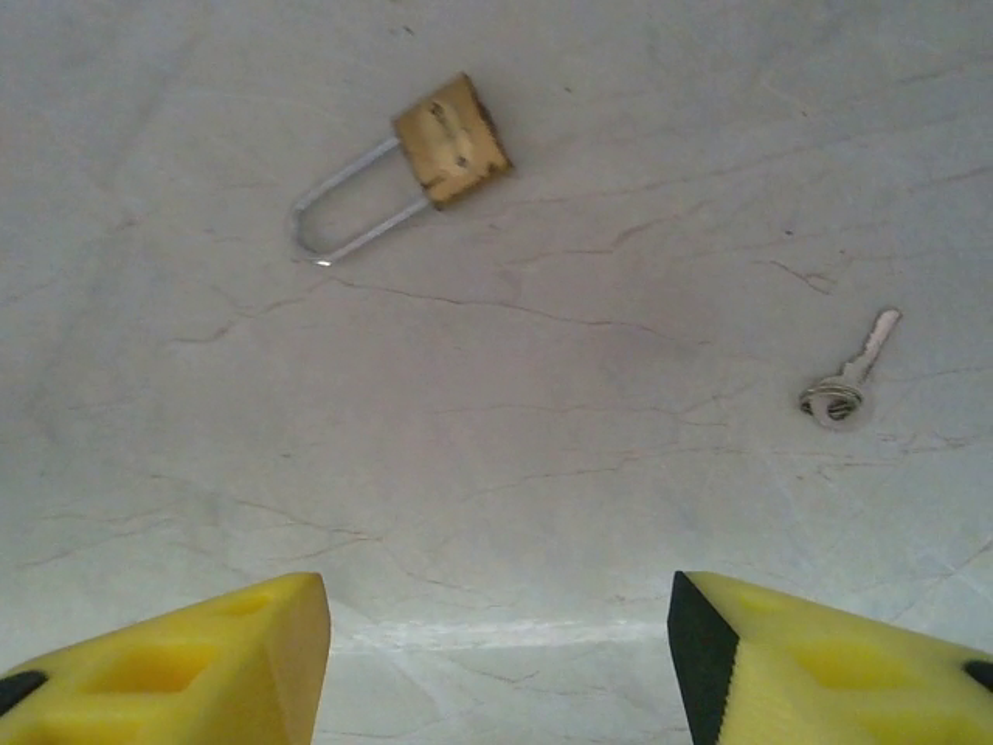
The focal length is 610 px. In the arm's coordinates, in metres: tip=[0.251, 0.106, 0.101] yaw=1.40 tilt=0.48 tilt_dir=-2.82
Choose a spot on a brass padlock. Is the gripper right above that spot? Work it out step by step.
Brass padlock: at (453, 143)
Spot straight below the gripper: (572, 479)
Offset right in the picture ≈ -0.030 m
Offset up in the picture ≈ 0.096 m
Picture right, in the arm's axes = (cos(yaw), sin(yaw)) = (cos(1.40), sin(1.40)) = (0.170, 0.985)
Picture up, in the arm's axes = (-sin(yaw), cos(yaw)) = (-0.985, 0.170)
Move = offset right × picture right + offset up × picture up = -0.030 × (0.170, 0.985) + 0.096 × (-0.985, 0.170) = (-0.100, -0.013) m
Target = tip + move = (0.251, 0.106) + (-0.100, -0.013) = (0.151, 0.093) m
Distance to move = √((-0.100)² + (-0.013)²) = 0.101 m
Lined up (within 0.02 m)? 0.101 ≥ 0.02, so no
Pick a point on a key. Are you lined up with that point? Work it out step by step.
Key: at (846, 381)
Spot straight below the gripper: (572, 479)
Offset right in the picture ≈ 0.073 m
Offset up in the picture ≈ 0.029 m
Picture right, in the arm's axes = (cos(yaw), sin(yaw)) = (cos(1.40), sin(1.40)) = (0.170, 0.985)
Picture up, in the arm's axes = (-sin(yaw), cos(yaw)) = (-0.985, 0.170)
Move = offset right × picture right + offset up × picture up = 0.073 × (0.170, 0.985) + 0.029 × (-0.985, 0.170) = (-0.016, 0.077) m
Target = tip + move = (0.251, 0.106) + (-0.016, 0.077) = (0.235, 0.183) m
Distance to move = √((-0.016)² + 0.077²) = 0.079 m
Lined up (within 0.02 m)? 0.079 ≥ 0.02, so no
